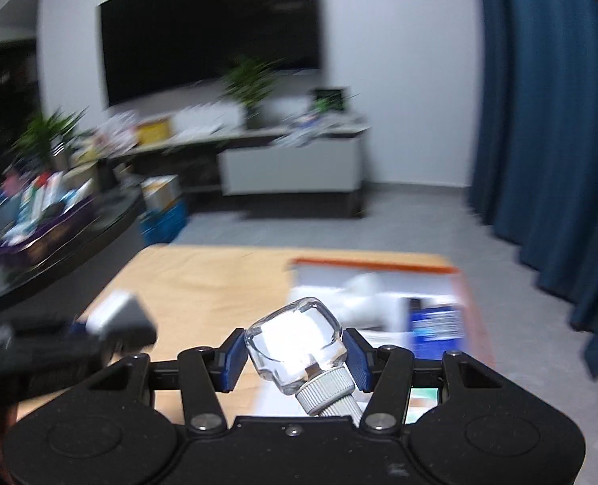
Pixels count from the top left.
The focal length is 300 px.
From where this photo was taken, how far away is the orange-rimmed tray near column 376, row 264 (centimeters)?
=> Roughly 39.9 centimeters.
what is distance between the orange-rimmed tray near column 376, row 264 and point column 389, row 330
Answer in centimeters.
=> Roughly 9.5 centimeters.
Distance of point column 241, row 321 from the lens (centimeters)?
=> Roughly 38.2 centimeters.
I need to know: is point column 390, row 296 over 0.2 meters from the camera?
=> Yes.
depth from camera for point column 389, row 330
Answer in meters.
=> Roughly 0.343 meters.
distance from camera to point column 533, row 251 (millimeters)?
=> Roughly 1048 millimeters.
